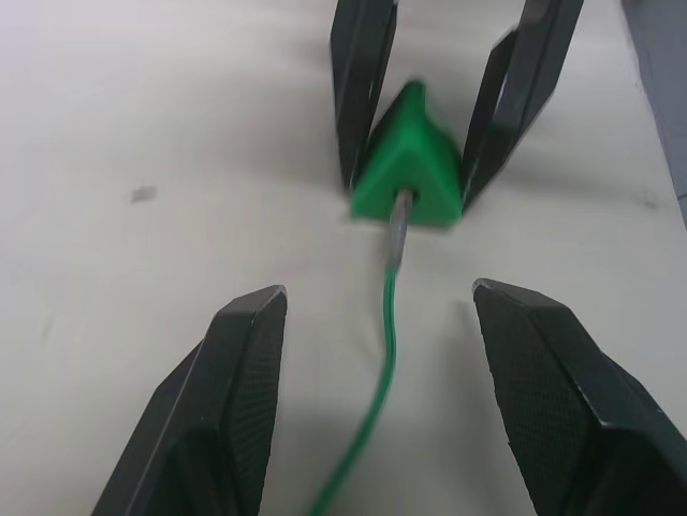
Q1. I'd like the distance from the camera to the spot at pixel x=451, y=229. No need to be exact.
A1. 12 centimetres

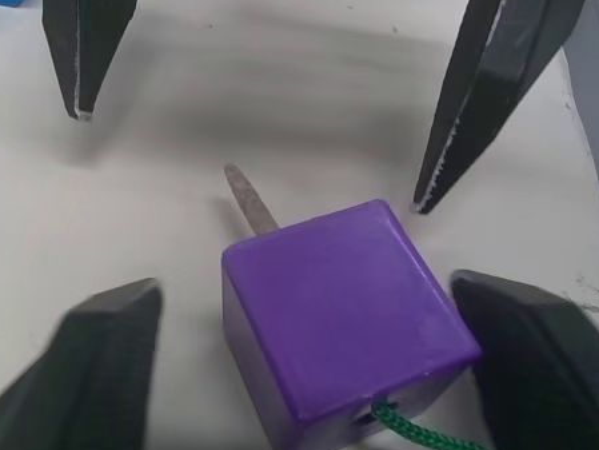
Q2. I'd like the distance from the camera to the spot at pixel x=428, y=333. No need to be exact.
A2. 8 centimetres

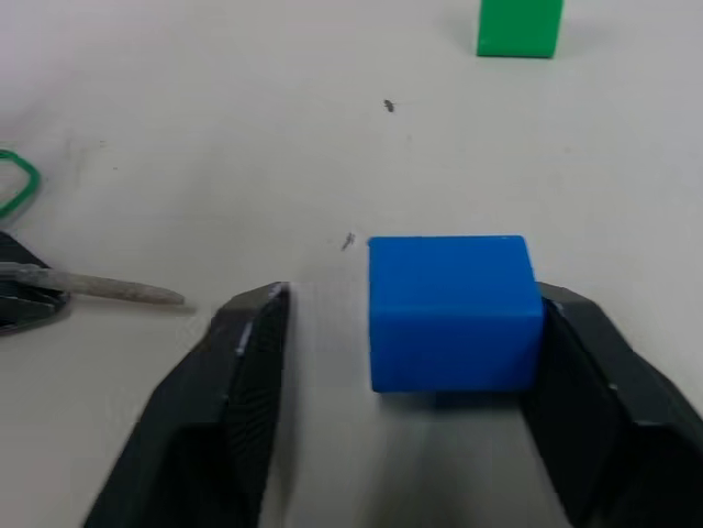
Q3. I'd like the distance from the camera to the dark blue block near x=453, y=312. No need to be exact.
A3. 7 centimetres

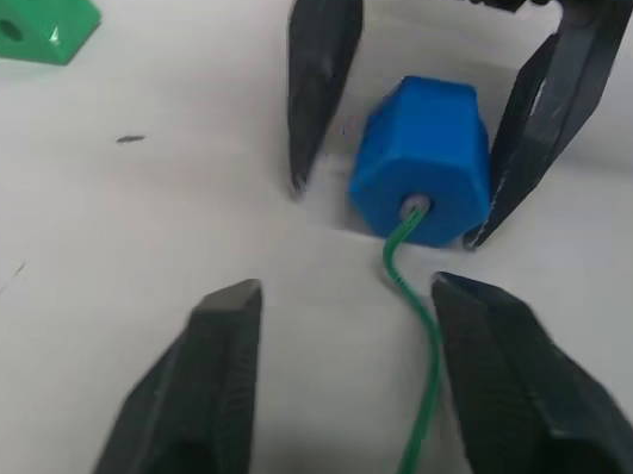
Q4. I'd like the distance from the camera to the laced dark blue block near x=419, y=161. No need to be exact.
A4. 10 centimetres

